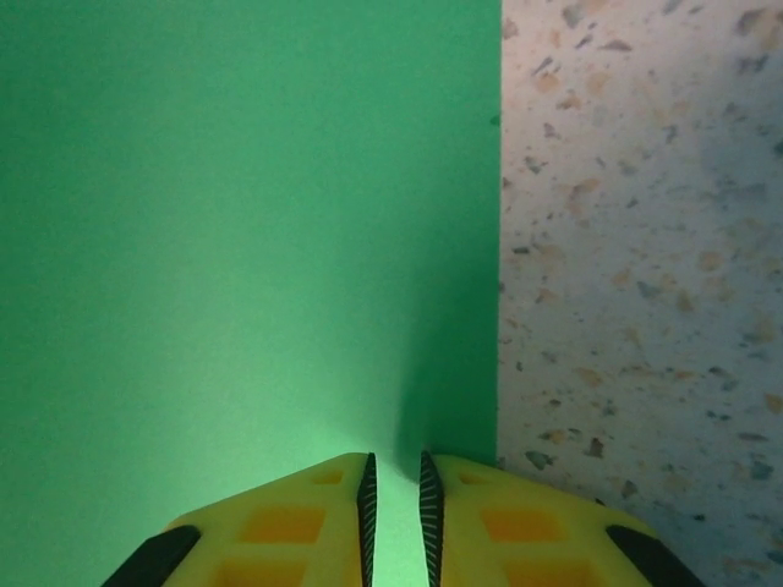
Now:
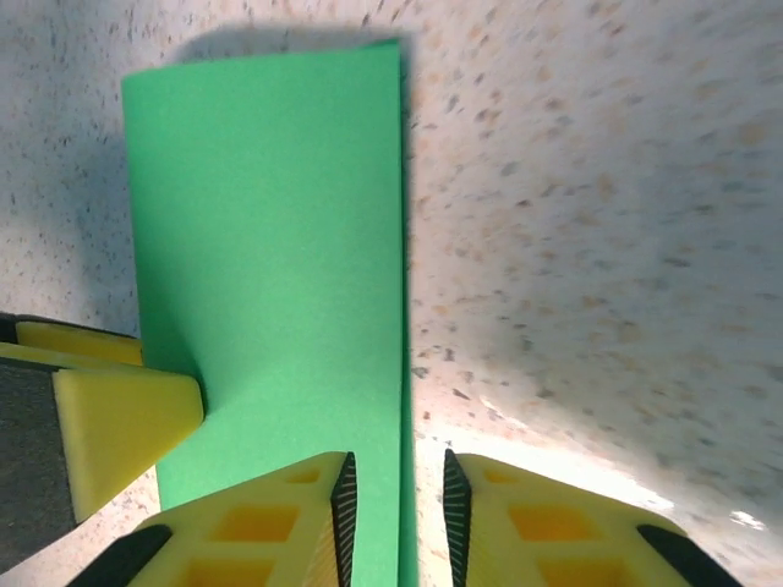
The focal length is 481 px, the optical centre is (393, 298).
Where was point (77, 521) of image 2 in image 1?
moved
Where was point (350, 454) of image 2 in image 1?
on the gripper
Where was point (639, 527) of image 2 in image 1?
on the gripper
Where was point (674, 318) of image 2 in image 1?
out of view
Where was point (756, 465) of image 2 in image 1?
out of view
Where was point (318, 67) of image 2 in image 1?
out of view
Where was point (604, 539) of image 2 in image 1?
on the gripper
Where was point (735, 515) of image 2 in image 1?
out of view
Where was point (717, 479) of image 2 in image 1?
out of view
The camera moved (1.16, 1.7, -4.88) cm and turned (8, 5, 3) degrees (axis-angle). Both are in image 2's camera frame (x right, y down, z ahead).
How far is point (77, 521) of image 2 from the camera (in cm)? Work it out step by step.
Same point in image 1: it moved, so can't triangulate
Depth ≈ 10.7 cm
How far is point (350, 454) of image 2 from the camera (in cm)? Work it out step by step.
Same point in image 1: it moves with the camera, so can't triangulate
Depth ≈ 8.8 cm
